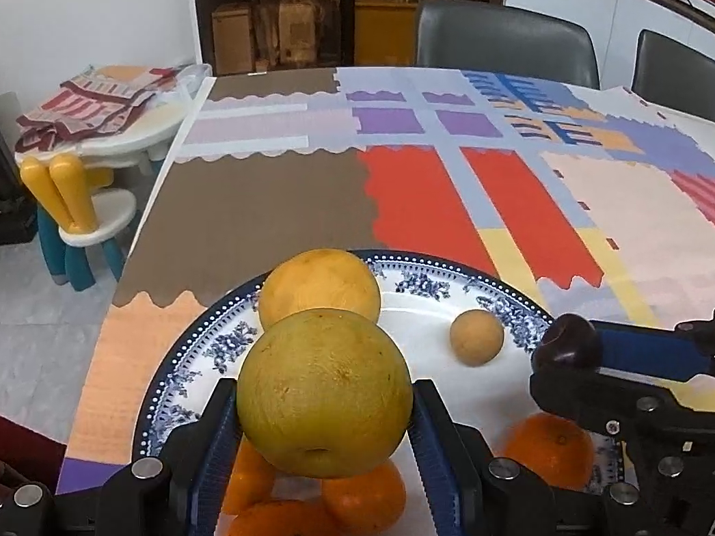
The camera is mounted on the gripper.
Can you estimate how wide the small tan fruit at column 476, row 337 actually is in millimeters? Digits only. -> 27
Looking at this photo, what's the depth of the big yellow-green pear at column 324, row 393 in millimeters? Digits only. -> 89
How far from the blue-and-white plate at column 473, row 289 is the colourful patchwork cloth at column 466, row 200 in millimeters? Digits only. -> 105
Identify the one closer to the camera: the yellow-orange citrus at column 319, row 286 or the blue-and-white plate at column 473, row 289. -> yellow-orange citrus
